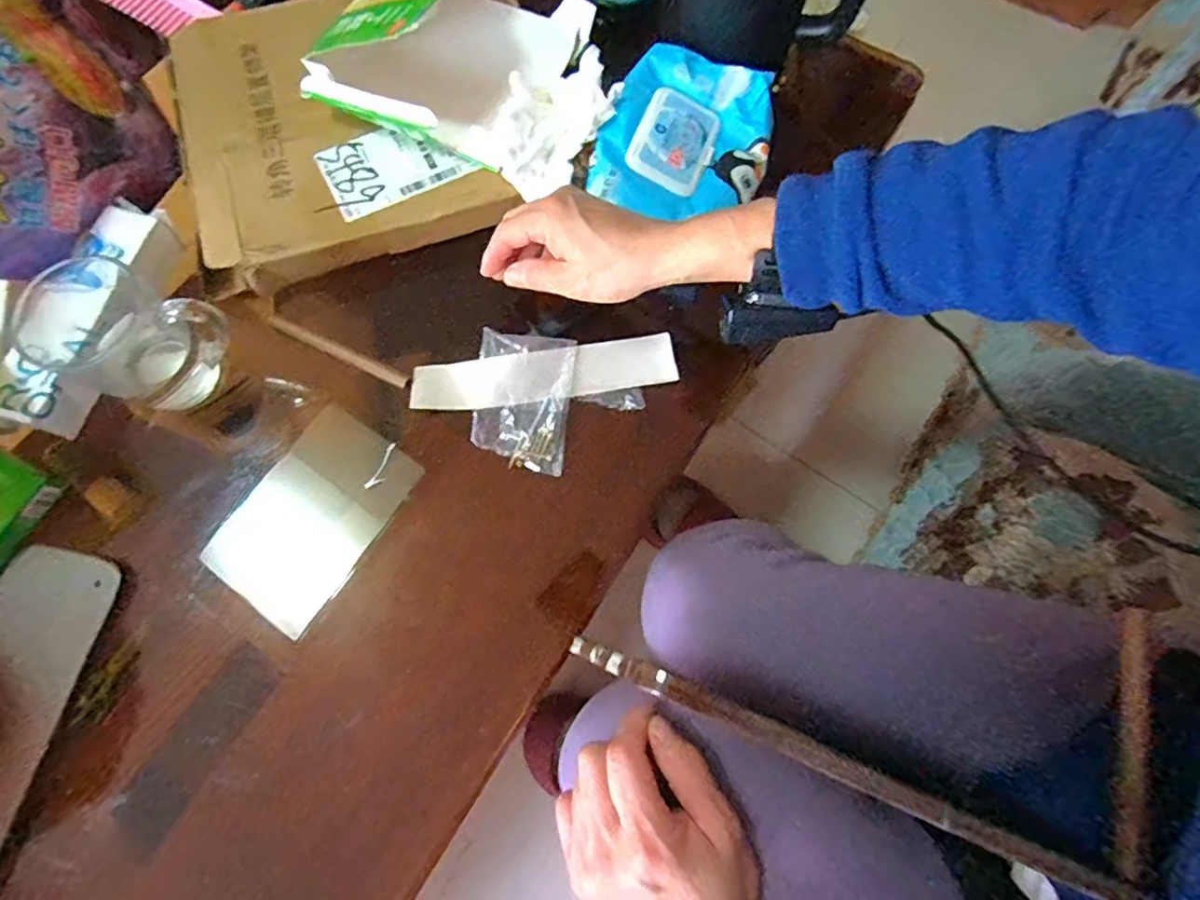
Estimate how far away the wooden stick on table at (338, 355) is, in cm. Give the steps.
Edges: (264, 318), (407, 383)
Real size: about 12.5 cm
Size in pixels = sqrt((407 - 264)^2 + (383 - 318)^2) = 157 px
Focal length: about 580 px
Distance from the camera = focal length * real size / size in pixels = 580 * 12.5 / 157 = 46.2 cm
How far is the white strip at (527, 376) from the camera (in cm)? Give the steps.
Edges: (410, 393), (674, 357)
Real size: about 20.7 cm
Size in pixels = sqrt((674 - 410)^2 + (393 - 357)^2) = 266 px
Distance from the camera = focal length * real size / size in pixels = 580 * 20.7 / 266 = 45.1 cm
